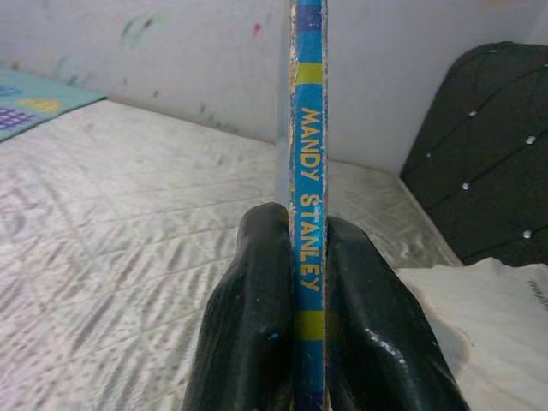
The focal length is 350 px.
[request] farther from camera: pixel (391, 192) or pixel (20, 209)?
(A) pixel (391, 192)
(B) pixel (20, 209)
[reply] (A)
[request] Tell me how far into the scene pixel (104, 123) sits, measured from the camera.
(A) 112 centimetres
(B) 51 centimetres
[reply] (A)
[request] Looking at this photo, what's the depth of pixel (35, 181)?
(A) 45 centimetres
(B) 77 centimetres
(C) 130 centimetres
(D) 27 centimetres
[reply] (B)
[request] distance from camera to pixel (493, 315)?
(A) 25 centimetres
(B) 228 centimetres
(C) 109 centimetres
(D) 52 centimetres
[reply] (D)
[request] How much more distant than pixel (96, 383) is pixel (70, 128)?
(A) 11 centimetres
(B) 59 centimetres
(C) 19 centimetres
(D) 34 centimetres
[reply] (B)
